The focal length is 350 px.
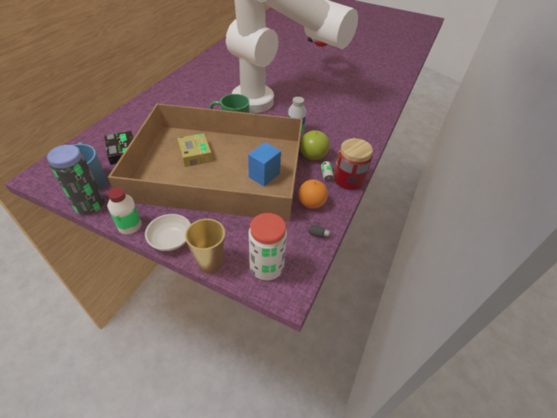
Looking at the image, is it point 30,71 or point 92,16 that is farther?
point 92,16

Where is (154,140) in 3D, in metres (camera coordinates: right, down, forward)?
(-0.340, -0.187, 0.970)

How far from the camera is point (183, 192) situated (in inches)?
30.43

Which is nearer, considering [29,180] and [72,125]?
[29,180]

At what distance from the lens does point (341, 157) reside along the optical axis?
82.7cm

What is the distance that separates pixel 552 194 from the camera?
316 mm

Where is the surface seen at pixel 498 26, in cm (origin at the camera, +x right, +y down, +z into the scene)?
(73.3, -60.6, 118.1)

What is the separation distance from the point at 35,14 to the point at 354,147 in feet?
2.646

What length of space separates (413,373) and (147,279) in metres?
1.378

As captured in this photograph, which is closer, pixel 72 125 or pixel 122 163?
pixel 122 163

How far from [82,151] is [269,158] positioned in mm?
444

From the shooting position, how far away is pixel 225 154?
3.107 feet

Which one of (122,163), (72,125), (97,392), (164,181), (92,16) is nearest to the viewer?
(122,163)

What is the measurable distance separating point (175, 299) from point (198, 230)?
40.66 inches

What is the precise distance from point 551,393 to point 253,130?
1.534 m

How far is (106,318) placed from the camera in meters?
1.493

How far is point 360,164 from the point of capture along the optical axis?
81.2cm

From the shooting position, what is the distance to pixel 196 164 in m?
0.911

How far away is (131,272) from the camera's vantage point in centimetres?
153.8

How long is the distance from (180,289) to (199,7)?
3.858 ft

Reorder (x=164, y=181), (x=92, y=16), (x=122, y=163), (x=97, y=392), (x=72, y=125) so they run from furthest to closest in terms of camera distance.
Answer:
(x=97, y=392) > (x=72, y=125) > (x=92, y=16) > (x=164, y=181) > (x=122, y=163)

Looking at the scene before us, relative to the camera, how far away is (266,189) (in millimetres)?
863

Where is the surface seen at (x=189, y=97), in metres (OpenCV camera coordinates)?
(-0.283, -0.355, 1.133)
